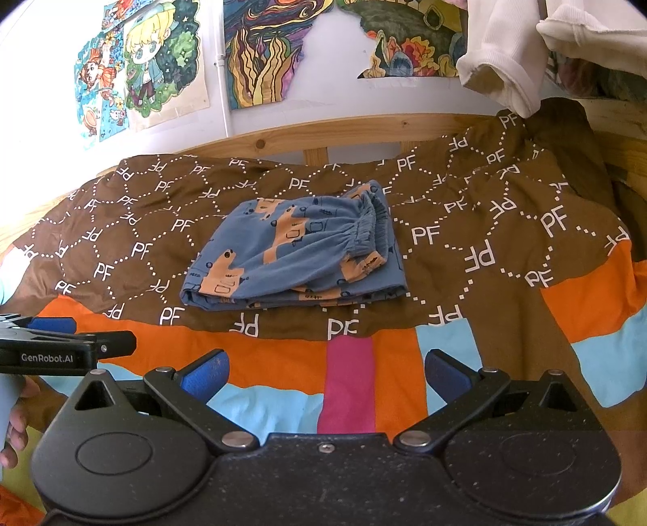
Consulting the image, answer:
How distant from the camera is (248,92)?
56.9 centimetres

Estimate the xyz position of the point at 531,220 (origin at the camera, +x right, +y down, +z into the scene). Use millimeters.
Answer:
(215, -61, 262)

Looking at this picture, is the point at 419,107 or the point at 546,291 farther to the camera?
the point at 419,107

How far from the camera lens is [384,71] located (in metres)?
0.519

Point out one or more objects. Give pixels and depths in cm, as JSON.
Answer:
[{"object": "striped blanket", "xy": [352, 384], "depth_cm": 21.2}]

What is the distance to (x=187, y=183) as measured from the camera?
1.603 ft

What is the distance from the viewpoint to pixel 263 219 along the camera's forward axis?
0.374m

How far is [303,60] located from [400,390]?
0.645 m

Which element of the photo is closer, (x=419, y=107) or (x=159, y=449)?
(x=159, y=449)

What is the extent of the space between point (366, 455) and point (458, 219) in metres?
0.326

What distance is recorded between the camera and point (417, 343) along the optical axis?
0.780ft

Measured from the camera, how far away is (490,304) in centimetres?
24.4

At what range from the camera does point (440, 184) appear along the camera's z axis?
0.423 m

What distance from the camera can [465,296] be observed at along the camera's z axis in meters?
0.268

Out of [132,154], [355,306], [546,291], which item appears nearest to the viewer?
[546,291]

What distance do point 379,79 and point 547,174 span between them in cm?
41.8

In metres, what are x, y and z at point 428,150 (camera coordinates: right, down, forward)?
(0.170, -0.213, 0.455)

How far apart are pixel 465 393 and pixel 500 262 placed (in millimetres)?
237
